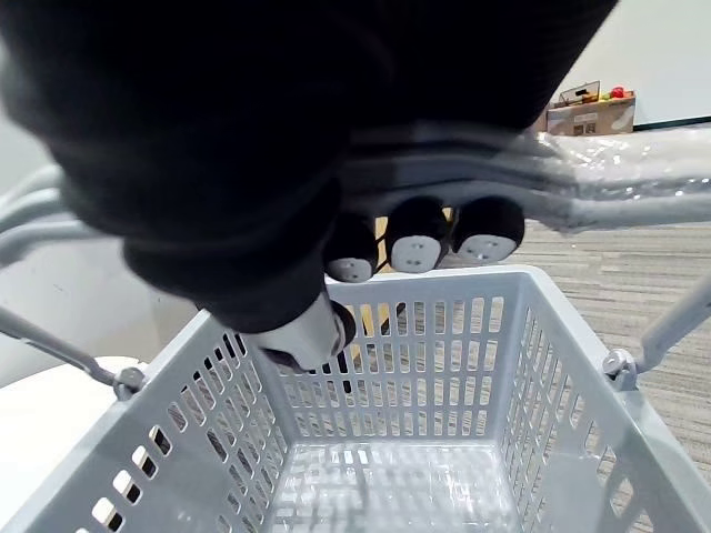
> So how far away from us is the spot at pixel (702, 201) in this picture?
Depth: 6.2 centimetres.
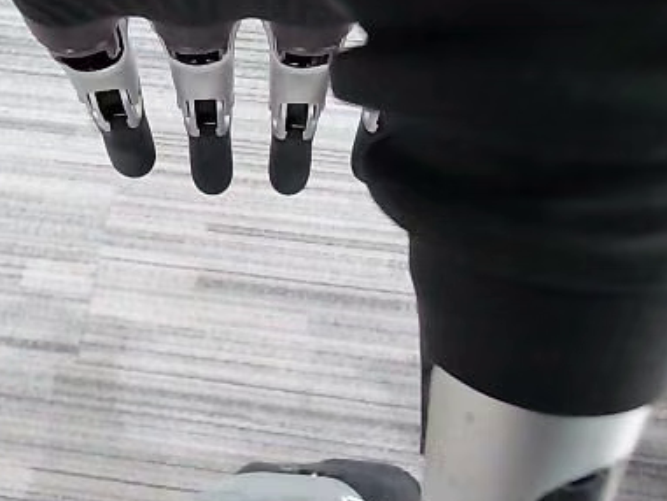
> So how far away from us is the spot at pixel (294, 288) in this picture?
Depth: 60.2 centimetres.
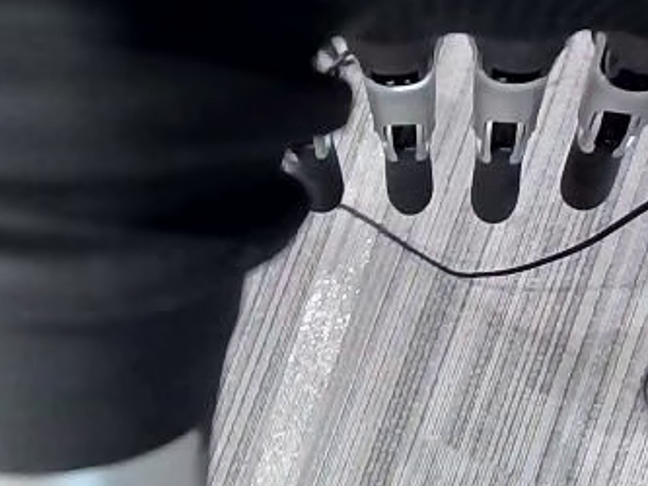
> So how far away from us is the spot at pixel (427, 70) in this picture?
Depth: 13.8 centimetres.
